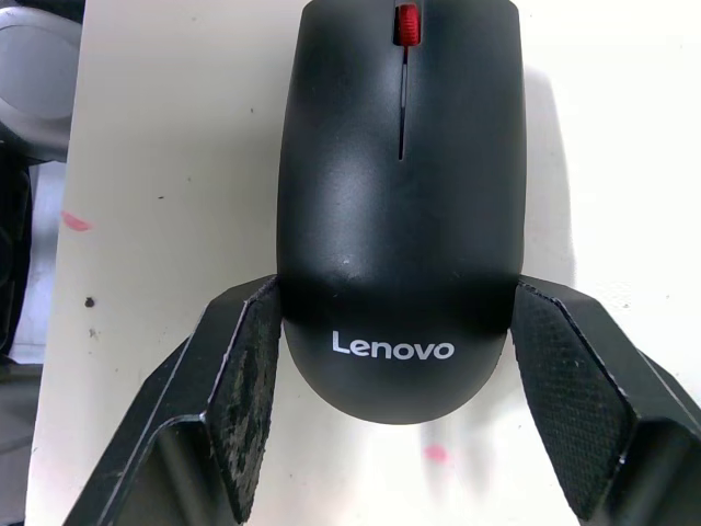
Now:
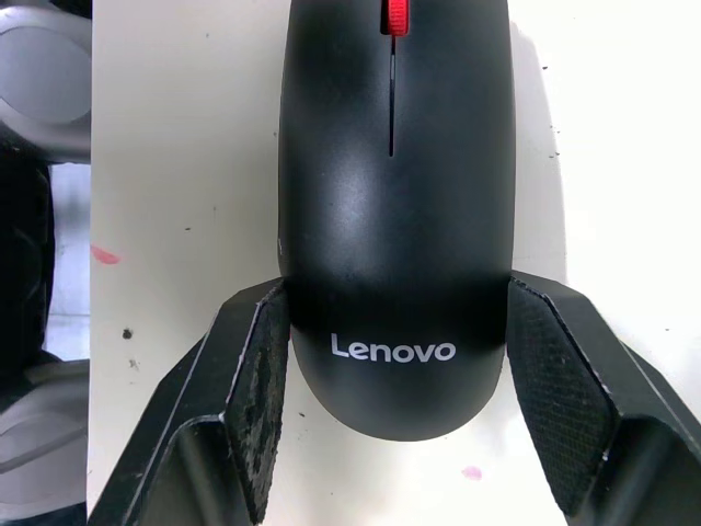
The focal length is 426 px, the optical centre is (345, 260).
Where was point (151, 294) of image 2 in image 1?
[120, 260]
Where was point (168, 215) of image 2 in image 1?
[144, 179]
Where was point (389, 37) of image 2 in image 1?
moved
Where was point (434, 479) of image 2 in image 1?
[408, 466]
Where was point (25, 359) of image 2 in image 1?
out of view
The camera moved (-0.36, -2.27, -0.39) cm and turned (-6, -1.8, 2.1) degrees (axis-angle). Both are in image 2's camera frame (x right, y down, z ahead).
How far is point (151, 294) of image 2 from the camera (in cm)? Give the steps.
In image 1: (120, 260)
Lens distortion: small
With the camera's turn undone = (120, 260) rotated by (6, 1.8, -2.1) degrees = (135, 224)
Parallax in y = 224 - 294 = -70 px
Pixels from centre = 224 - 260 = -36 px
Depth = (focal length * move down - pixels from centre * move ahead) / parallax = (426 * (-2.27) - (-36) * (-0.39)) / (-70) = (-967.02 - 14.04) / (-70) = -981.06 / (-70) = 14.0 cm
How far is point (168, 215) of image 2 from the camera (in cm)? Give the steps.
In image 1: (144, 179)
Lens distortion: small
With the camera's turn undone = (144, 179) rotated by (6, 1.8, -2.1) degrees = (152, 141)
Parallax in y = 141 - 215 = -74 px
Pixels from centre = 141 - 260 = -119 px
Depth = (focal length * move down - pixels from centre * move ahead) / parallax = (426 * (-2.27) - (-119) * (-0.39)) / (-74) = (-967.02 - 46.41) / (-74) = -1013.43 / (-74) = 13.7 cm
